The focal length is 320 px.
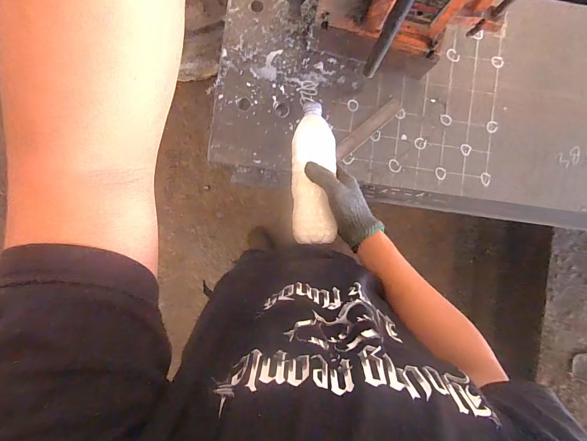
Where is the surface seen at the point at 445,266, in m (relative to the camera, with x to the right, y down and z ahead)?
(0.687, 0.207, 1.459)

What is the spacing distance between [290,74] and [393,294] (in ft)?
1.535

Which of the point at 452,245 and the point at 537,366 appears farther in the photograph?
the point at 452,245

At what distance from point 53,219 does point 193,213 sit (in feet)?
4.136

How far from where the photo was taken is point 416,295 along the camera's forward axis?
17.86 inches

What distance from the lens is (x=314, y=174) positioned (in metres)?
0.493

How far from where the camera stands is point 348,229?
0.486m

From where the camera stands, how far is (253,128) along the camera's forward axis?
646mm

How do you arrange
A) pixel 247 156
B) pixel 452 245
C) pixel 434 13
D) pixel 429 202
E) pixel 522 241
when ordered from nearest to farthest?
pixel 434 13 < pixel 247 156 < pixel 429 202 < pixel 522 241 < pixel 452 245

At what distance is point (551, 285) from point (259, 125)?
1.157 metres

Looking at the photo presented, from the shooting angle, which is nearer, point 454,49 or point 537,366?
point 454,49

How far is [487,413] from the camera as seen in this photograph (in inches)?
9.68

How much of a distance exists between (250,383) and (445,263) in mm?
1424

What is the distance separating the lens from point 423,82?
2.225 feet

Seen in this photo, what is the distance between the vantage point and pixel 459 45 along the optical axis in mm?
687

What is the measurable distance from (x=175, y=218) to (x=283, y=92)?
0.902 metres

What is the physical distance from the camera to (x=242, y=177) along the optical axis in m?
1.010

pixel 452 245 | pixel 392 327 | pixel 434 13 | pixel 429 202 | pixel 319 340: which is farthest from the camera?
pixel 452 245

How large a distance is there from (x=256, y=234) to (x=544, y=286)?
1.099 m

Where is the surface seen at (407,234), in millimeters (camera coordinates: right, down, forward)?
(530, 64, 1501)

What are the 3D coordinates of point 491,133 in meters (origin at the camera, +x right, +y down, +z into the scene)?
(0.422, -0.186, 0.689)

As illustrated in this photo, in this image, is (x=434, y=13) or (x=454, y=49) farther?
(x=454, y=49)

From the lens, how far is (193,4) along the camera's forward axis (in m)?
1.000
